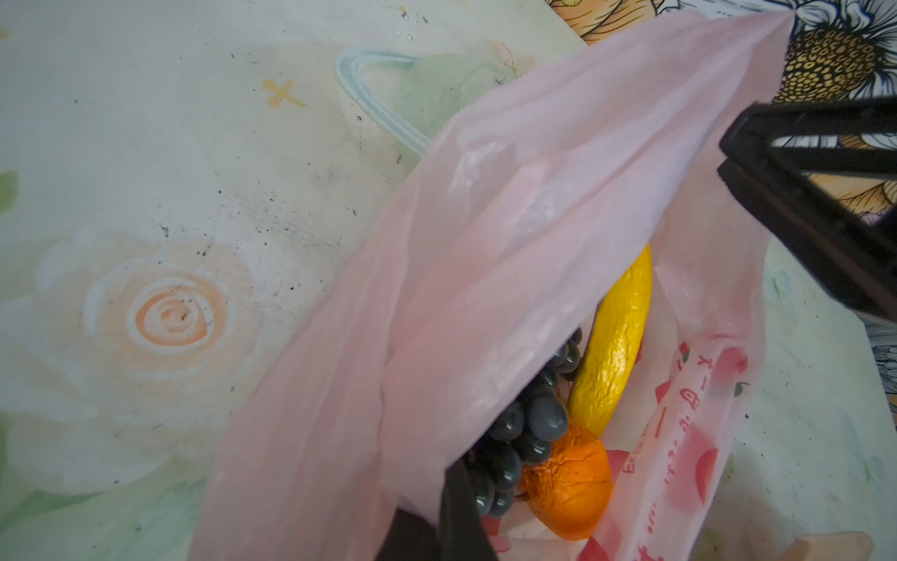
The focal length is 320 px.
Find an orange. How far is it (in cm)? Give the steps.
Position in the image: (568, 486)
Edge pixels: (539, 519), (607, 455)
Size in pixels = sqrt((607 - 539)^2 + (519 - 455)^2) = 93 px
Physical size ≈ 4.6 cm
Depth = focal length * physical size / size in pixels = 320 * 4.6 / 93 = 15.8 cm
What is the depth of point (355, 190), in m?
0.199
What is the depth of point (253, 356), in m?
0.150
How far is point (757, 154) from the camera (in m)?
0.111
